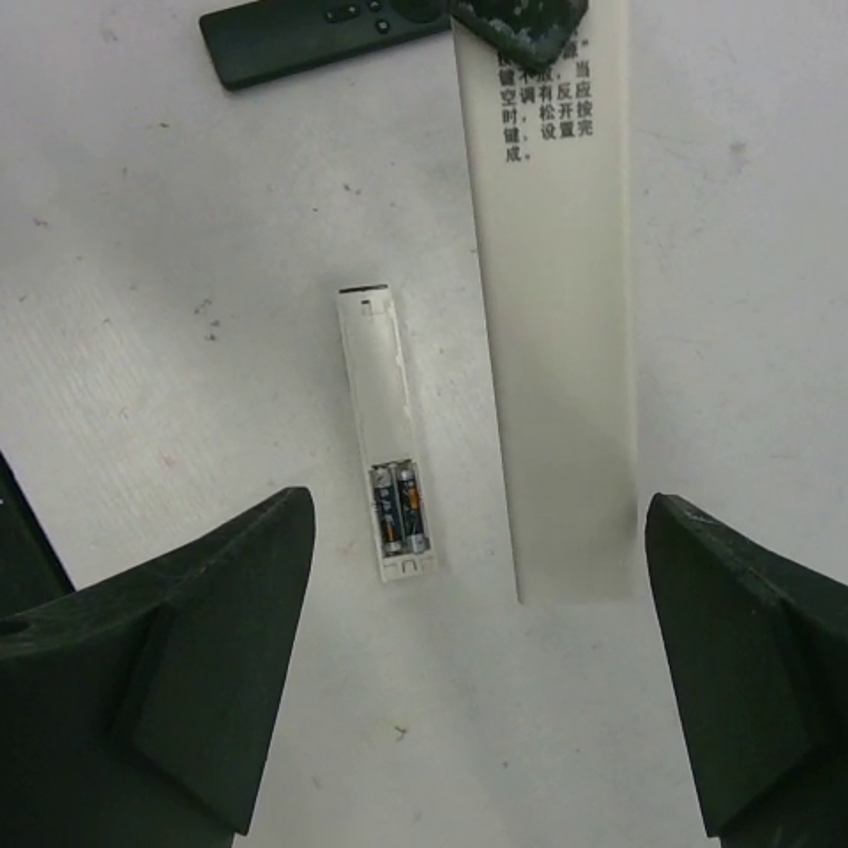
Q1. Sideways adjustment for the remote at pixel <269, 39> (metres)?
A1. 0.113 to the left

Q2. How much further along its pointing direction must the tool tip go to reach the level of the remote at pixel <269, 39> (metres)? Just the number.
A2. 0.304

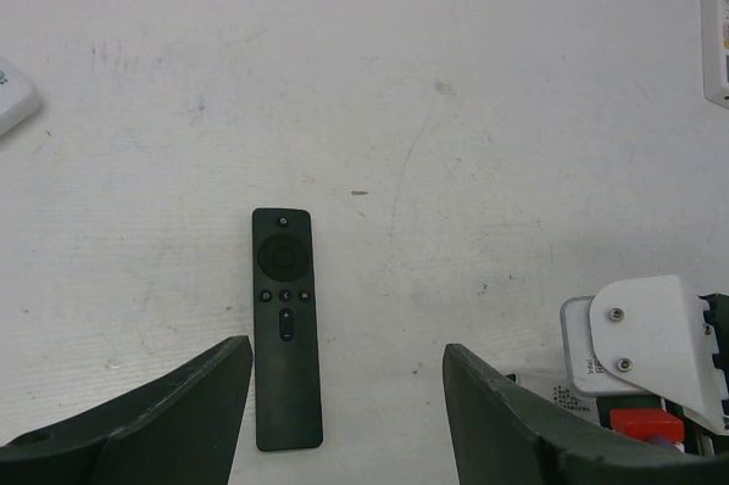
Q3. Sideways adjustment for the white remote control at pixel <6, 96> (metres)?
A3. 0.203 to the left

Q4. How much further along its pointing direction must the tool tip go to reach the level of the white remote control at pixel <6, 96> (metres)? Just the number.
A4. 0.179

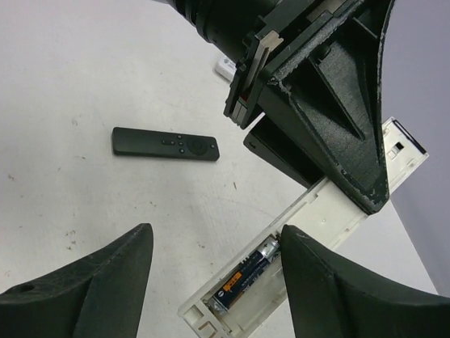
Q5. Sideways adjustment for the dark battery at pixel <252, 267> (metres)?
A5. 0.017 to the right

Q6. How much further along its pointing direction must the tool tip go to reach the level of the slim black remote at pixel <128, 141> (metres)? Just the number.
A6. 0.234

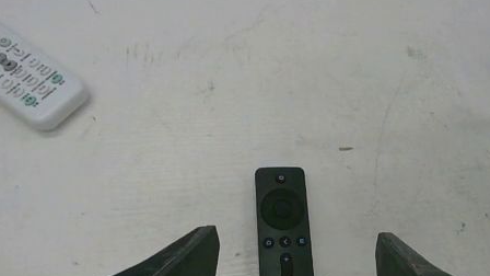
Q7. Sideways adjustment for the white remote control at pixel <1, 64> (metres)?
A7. 0.229 to the left

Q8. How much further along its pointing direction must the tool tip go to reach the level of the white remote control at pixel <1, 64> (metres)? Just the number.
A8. 0.190

